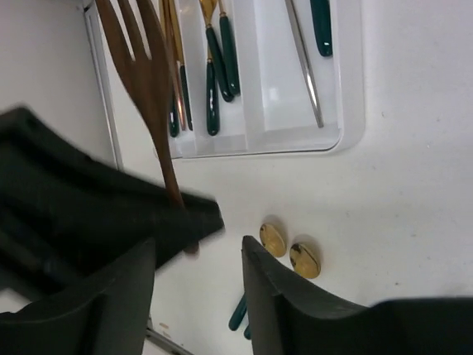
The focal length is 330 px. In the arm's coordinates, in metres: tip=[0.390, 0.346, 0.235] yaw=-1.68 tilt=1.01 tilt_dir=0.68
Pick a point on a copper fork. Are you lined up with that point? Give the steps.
Copper fork: pixel (145, 74)
Spot straight below the gripper: (381, 185)
Gap right in the image ≈ -0.028 m
Gap up in the image ≈ 0.075 m
Image right, in the arm's axes = (cos(yaw), sin(yaw)) = (cos(-1.68), sin(-1.68)) = (-0.109, -0.994)
Image up, in the arm's axes = (-sin(yaw), cos(yaw)) = (0.994, -0.109)
Move = gap right × image right + gap up × image up = -0.028 × (-0.109, -0.994) + 0.075 × (0.994, -0.109) = (0.078, 0.020) m
Goal = tip + move = (0.390, 0.346) + (0.078, 0.020) = (0.468, 0.366) m
Length of the move = √(0.078² + 0.020²) = 0.081 m
Lined up (within 0.02 m)? 0.081 ≥ 0.02, so no
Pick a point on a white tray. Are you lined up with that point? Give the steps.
White tray: pixel (271, 119)
Spot straight below the gripper: (381, 185)
Gap right in the image ≈ -0.112 m
Gap up in the image ≈ 0.056 m
Image right, in the arm's axes = (cos(yaw), sin(yaw)) = (cos(-1.68), sin(-1.68)) = (-0.109, -0.994)
Image up, in the arm's axes = (-sin(yaw), cos(yaw)) = (0.994, -0.109)
Move = gap right × image right + gap up × image up = -0.112 × (-0.109, -0.994) + 0.056 × (0.994, -0.109) = (0.068, 0.105) m
Goal = tip + move = (0.390, 0.346) + (0.068, 0.105) = (0.458, 0.451) m
Length of the move = √(0.068² + 0.105²) = 0.125 m
Lined up (within 0.02 m)? 0.125 ≥ 0.02, so no
